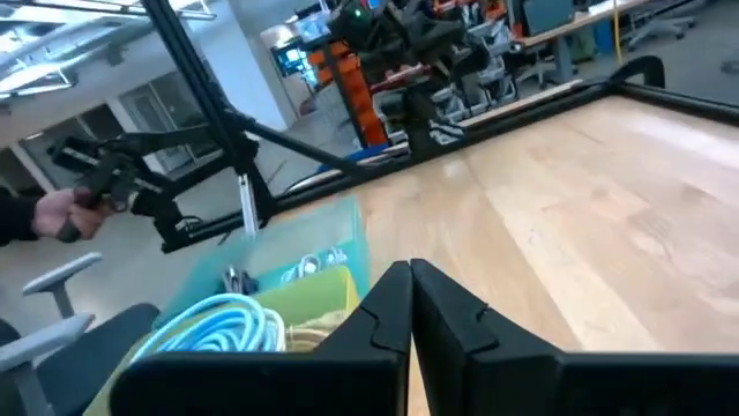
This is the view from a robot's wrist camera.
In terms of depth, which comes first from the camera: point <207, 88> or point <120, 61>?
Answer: Point <207, 88>.
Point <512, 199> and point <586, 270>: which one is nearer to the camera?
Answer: Point <586, 270>.
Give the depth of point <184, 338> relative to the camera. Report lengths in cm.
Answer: 33.8 cm.
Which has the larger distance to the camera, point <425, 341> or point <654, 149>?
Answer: Point <654, 149>.
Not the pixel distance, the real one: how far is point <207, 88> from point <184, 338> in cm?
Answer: 52.6 cm.
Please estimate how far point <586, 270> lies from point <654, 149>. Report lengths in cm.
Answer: 25.1 cm.
